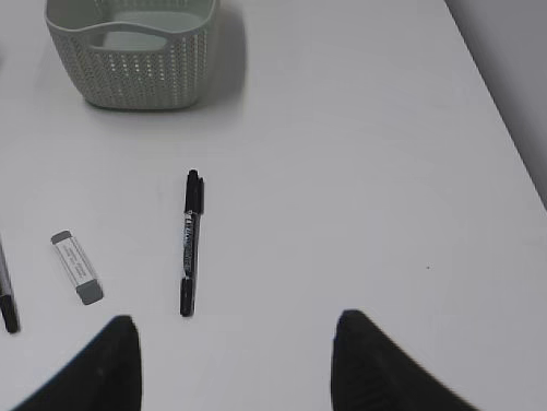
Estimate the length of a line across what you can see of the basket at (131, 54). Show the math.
Actual span ≈ 13.0 cm
Edges: (59, 55), (211, 55)
Span in the image = 211 - 59 = 152 px
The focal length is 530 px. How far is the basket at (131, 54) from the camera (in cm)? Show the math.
Distance from the camera = focal length * actual span / span in the image = 530 * 13.0 / 152 = 45.3 cm
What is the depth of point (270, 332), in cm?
37.1
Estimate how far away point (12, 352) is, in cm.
35.9
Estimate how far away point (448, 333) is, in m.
0.373
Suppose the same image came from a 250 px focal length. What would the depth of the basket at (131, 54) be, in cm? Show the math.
Distance from the camera = focal length * actual span / span in the image = 250 * 13.0 / 152 = 21.4 cm
